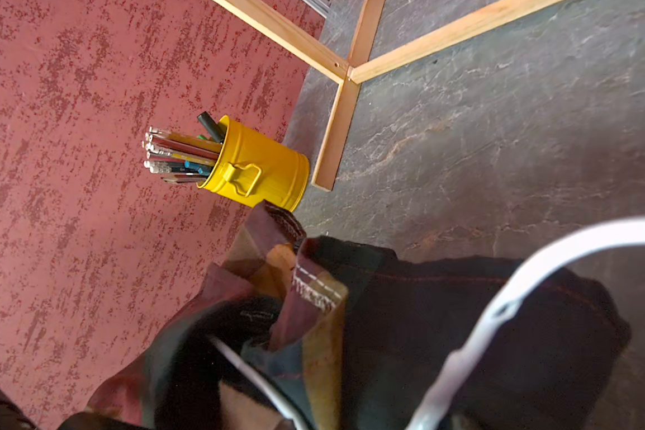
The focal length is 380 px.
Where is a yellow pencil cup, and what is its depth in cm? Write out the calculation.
Pixel: (260, 170)
Edge pixels: (220, 154), (305, 187)
Size in the image = sqrt((305 - 220)^2 + (187 - 154)^2) = 91 px
Actual size ≈ 11.2 cm
Distance = focal length * actual size / size in the image = 380 * 11.2 / 91 = 46.8 cm
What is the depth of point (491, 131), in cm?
28.6
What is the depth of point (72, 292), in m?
0.56
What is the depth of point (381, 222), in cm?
35.8
